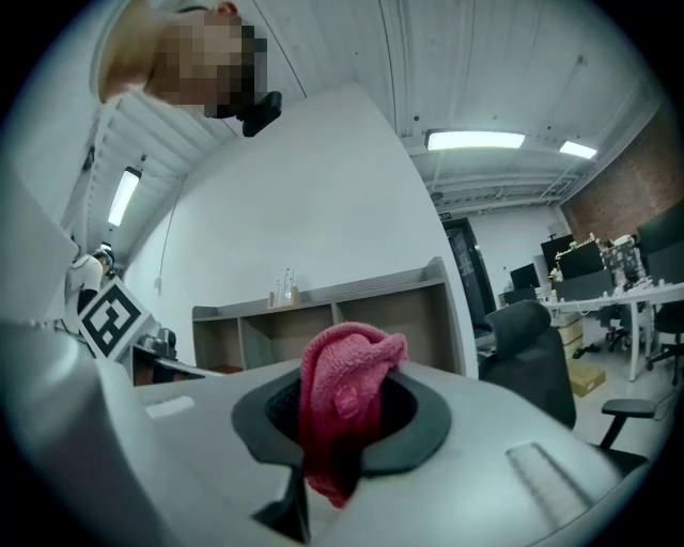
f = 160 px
Could you estimate how much farther the spot at (211, 162) is from the camera than the spot at (288, 229)?
Options: 0.452 m | 1.307 m | 0.768 m
0.452 m
What depth would a depth sensor at the camera report for the spot at (260, 212)?
Options: 0.322 m | 0.684 m
0.684 m
What's the as-the-crow-flies distance from the spot at (211, 162) to the spot at (379, 324)?
Options: 0.429 m | 0.890 m | 1.849 m | 0.206 m
1.849 m
The spot at (410, 321) is how far from the spot at (288, 229)?
Options: 0.053 m | 0.116 m | 0.547 m | 0.252 m
0.547 m
Could you estimate how far the spot at (359, 330) is from the camera?
Options: 0.081 m | 0.313 m | 0.159 m | 0.041 m
0.081 m
Need depth of the spot at (243, 308) from the camera.
Options: 0.399 m | 0.271 m | 0.585 m
0.585 m
The spot at (379, 324) is how far from the camera?
Options: 0.456 m | 0.227 m | 0.915 m
0.456 m
